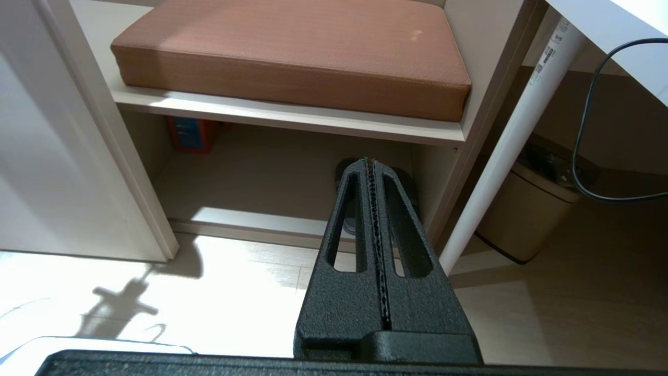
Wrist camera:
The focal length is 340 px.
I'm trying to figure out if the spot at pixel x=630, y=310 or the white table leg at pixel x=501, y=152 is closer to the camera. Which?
The white table leg at pixel x=501, y=152.
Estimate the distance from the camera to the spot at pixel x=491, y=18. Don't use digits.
Twenty-three inches.
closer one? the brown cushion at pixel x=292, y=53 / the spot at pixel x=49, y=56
The spot at pixel x=49, y=56.
